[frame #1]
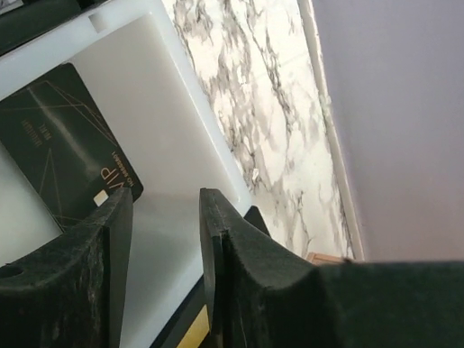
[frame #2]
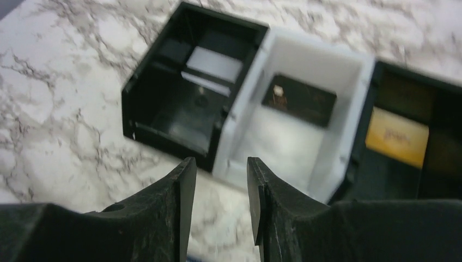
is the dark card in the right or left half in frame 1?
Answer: left
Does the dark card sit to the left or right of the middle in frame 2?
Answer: right
